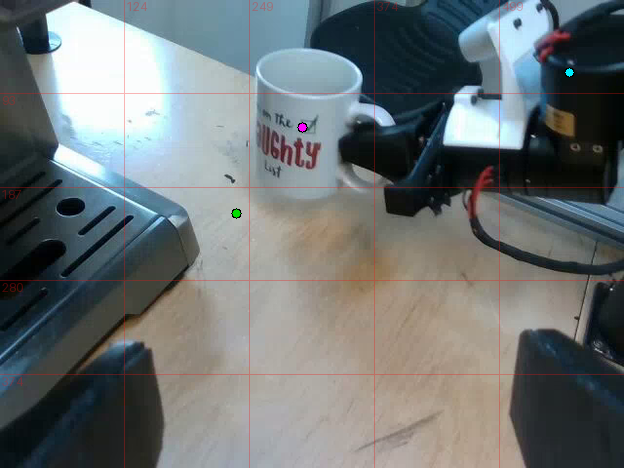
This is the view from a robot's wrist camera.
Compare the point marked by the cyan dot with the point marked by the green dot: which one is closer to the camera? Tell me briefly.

Looks like the point marked by the cyan dot.

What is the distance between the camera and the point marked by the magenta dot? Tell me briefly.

Approximately 43.3 centimeters.

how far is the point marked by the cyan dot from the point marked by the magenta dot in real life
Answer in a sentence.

The distance is about 18.7 centimeters.

